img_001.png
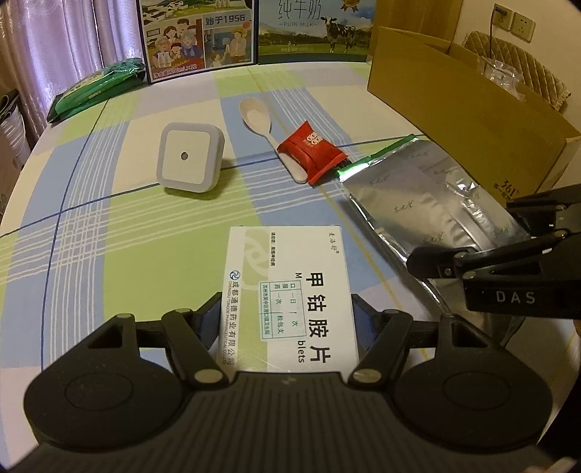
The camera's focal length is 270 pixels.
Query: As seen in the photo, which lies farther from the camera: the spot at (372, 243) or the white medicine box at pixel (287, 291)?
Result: It's the spot at (372, 243).
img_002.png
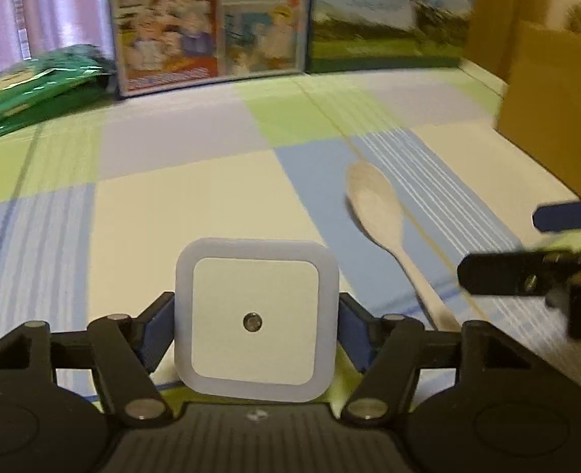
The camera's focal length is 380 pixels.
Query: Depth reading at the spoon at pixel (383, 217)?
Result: 251 mm, roughly.
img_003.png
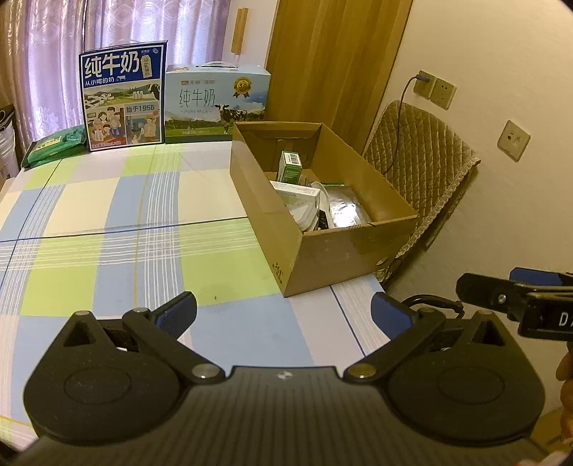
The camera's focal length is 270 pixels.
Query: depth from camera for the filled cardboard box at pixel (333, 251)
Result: Looks like 347 mm.
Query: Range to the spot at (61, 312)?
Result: Close to 278 mm.
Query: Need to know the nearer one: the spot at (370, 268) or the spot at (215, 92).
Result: The spot at (370, 268) is closer to the camera.
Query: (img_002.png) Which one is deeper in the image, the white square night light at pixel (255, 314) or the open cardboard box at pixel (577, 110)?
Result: The open cardboard box is further away.
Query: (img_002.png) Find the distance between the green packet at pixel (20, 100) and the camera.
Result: Maybe 295 mm.
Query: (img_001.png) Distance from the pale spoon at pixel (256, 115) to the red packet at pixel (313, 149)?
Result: Around 116 mm.
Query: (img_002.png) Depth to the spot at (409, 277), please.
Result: Maybe 225 mm.
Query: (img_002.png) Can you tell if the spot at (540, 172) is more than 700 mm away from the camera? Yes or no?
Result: No
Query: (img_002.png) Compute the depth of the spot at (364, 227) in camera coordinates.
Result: The camera is 246 mm from the spot at (364, 227).
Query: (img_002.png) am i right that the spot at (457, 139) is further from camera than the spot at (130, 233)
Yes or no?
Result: Yes
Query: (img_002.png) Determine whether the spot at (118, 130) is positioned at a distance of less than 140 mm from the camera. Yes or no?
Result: No
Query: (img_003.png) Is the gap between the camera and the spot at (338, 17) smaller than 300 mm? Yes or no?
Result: No
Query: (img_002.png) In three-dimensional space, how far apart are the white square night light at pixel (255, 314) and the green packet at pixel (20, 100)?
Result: About 343 mm apart.
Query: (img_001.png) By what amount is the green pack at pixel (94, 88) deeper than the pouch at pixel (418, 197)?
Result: Something like 189 mm.
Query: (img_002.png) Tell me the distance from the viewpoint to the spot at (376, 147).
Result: Estimated at 327 mm.
